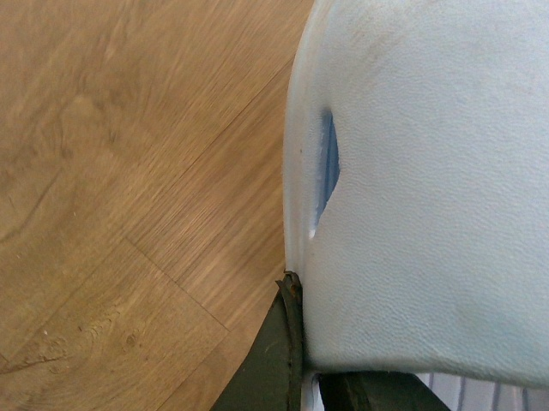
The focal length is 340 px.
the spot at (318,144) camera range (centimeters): 8
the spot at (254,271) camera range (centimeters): 26
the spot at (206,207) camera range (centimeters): 27
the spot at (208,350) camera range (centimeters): 26
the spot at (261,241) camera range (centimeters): 26
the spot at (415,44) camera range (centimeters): 6
